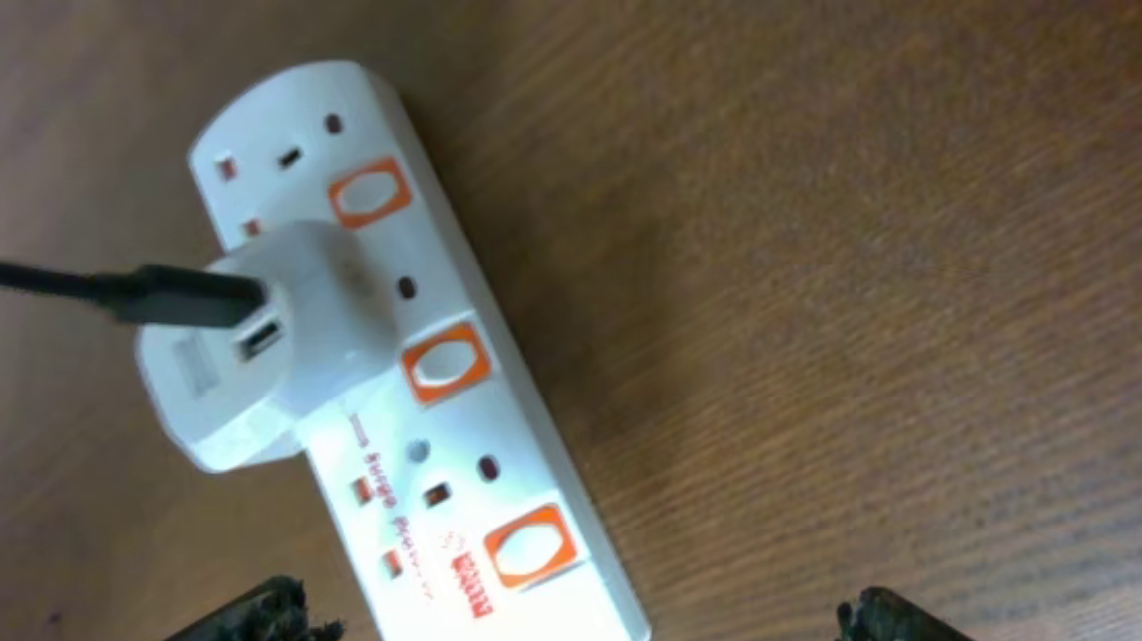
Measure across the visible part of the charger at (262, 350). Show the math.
True size ≈ 6.7 cm
Edges: (170, 436), (363, 258)
Size in pixels = √((363 - 170)² + (436 - 258)²) = 263 px
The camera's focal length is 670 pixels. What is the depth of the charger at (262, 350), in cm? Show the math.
Distance from the camera = focal length × true size / size in pixels = 670 × 6.7 / 263 = 17.1 cm
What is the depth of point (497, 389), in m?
0.182
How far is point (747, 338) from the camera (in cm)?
18.1
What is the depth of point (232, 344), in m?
0.165
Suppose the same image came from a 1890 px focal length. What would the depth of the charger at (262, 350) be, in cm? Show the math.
Distance from the camera = focal length × true size / size in pixels = 1890 × 6.7 / 263 = 48.1 cm
